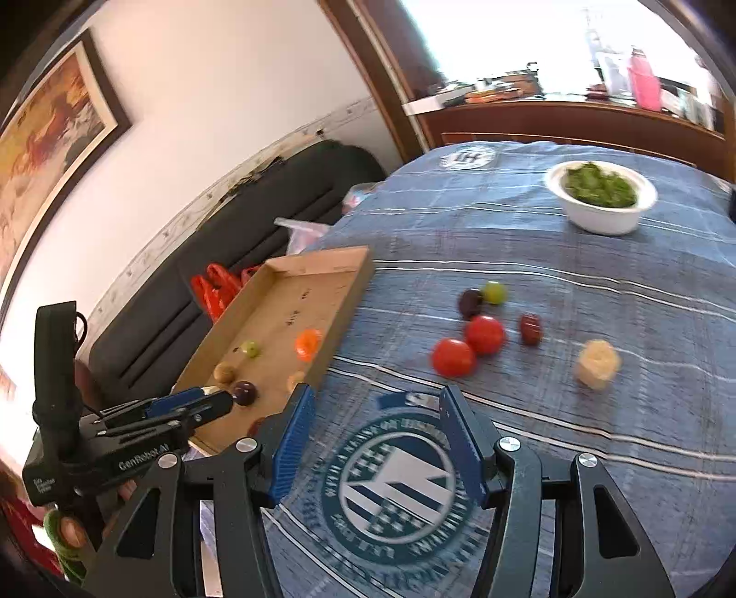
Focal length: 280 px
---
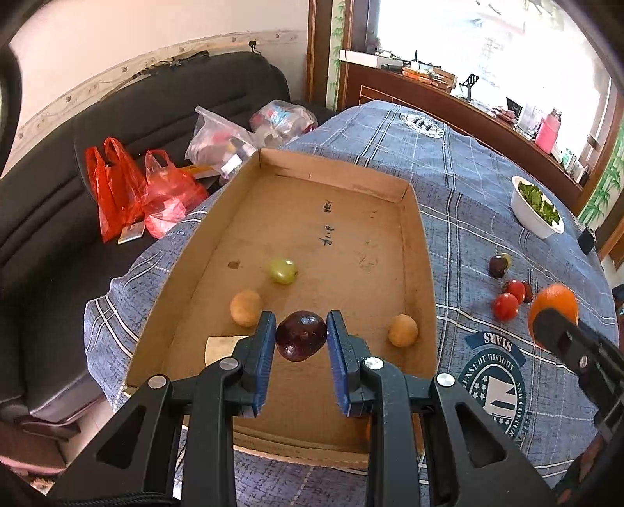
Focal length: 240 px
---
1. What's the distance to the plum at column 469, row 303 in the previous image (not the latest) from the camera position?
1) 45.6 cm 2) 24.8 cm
2
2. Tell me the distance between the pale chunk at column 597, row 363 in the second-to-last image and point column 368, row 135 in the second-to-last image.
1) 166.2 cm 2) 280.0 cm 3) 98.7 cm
1
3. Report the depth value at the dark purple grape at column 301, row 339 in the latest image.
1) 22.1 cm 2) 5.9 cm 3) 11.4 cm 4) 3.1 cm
3
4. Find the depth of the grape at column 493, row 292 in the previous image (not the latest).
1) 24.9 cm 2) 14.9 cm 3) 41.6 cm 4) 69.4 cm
1
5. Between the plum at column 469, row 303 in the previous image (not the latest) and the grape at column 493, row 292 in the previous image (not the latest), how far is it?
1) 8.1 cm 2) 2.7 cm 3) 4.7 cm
2
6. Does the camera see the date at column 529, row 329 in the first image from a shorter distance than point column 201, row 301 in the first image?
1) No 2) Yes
2
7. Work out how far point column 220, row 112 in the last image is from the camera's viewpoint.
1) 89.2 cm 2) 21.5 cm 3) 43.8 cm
1
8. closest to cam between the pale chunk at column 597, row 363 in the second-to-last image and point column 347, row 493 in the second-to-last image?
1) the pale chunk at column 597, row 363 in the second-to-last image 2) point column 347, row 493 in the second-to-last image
1
